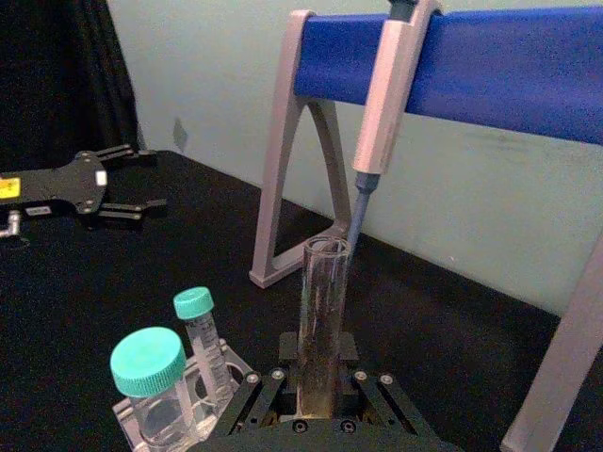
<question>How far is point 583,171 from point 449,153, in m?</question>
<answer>Roughly 0.118 m in a straight line.</answer>
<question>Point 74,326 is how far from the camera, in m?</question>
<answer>Estimated at 0.369 m.</answer>
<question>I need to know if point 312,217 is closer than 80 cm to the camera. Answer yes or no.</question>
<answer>Yes</answer>
